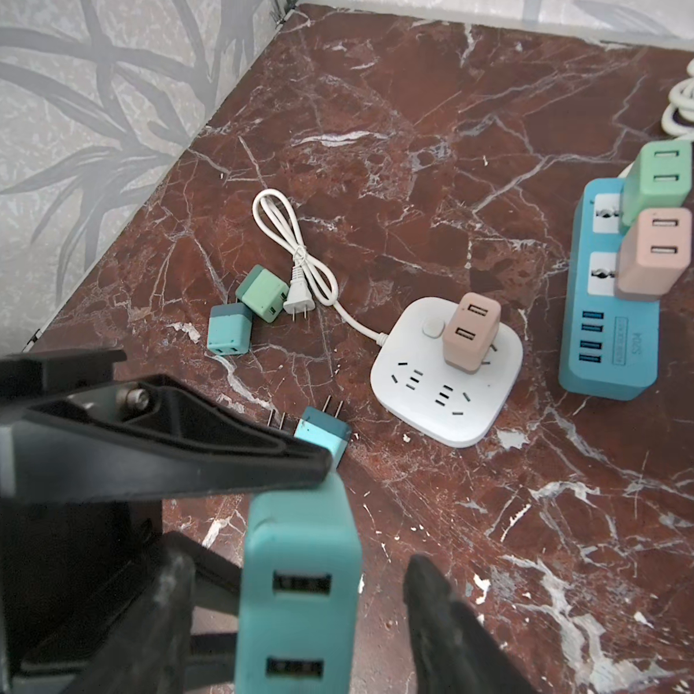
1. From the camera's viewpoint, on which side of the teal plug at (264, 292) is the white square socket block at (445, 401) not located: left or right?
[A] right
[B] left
B
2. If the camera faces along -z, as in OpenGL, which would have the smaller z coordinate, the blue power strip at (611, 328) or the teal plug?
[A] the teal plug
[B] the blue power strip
A
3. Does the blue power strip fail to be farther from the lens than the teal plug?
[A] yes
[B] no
A
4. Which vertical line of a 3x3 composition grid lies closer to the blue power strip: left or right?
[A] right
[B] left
A
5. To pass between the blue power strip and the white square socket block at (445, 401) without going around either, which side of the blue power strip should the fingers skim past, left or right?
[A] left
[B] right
A
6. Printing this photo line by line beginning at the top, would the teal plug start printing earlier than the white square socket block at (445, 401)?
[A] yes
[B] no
A
